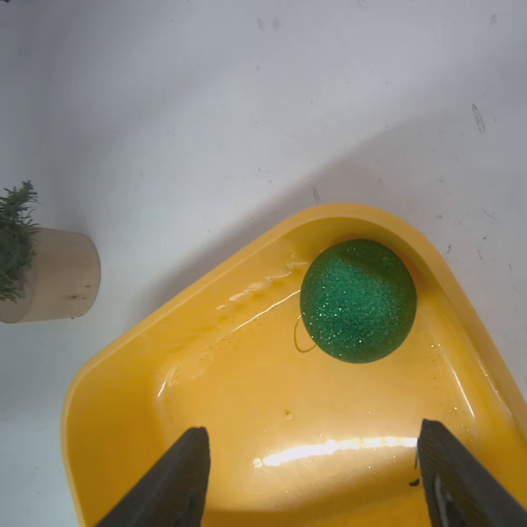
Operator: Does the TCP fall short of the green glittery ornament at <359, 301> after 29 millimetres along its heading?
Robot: Yes.
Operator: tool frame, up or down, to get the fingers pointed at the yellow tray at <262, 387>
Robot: Down.
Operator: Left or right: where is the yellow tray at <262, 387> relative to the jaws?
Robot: Left.
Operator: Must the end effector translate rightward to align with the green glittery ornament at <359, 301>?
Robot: Yes.
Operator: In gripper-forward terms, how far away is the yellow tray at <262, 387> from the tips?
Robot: About 8.5 centimetres.
